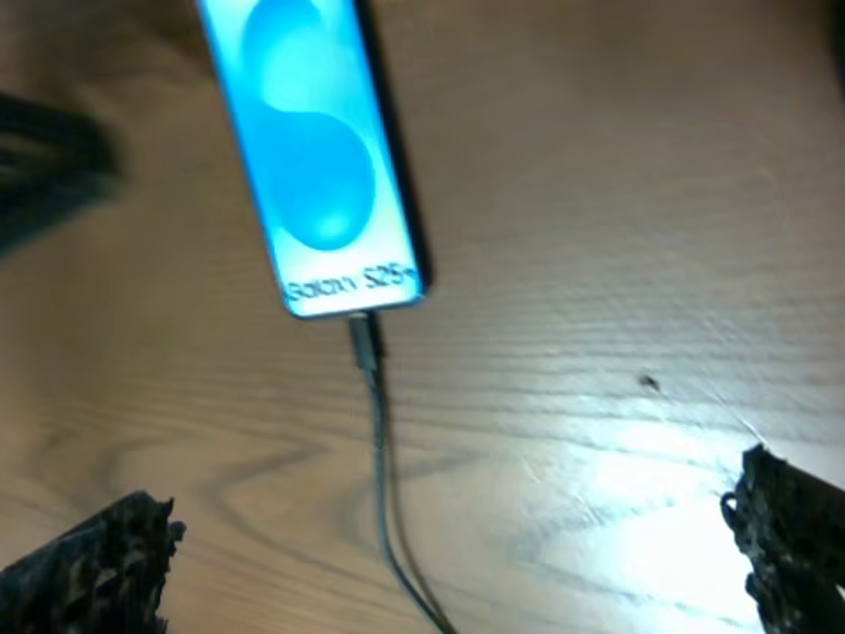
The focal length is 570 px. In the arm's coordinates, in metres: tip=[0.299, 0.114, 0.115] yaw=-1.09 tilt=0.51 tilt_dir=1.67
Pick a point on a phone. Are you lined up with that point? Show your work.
Phone: at (289, 44)
Spot straight below the gripper: (594, 337)
Error right in the picture ≈ -0.119 m
Error up in the picture ≈ 0.105 m
Picture right, in the arm's axes = (cos(yaw), sin(yaw)) = (cos(-1.09), sin(-1.09)) = (0.462, -0.887)
Picture up, in the arm's axes = (-sin(yaw), cos(yaw)) = (0.887, 0.462)
Move = error right · picture right + error up · picture up = -0.119 · (0.462, -0.887) + 0.105 · (0.887, 0.462) = (0.038, 0.154) m
Target = tip + move = (0.299, 0.114) + (0.038, 0.154) = (0.337, 0.268) m
Distance to move = √(0.038² + 0.154²) = 0.159 m
Lined up (within 0.02 m)? 0.159 ≥ 0.02, so no
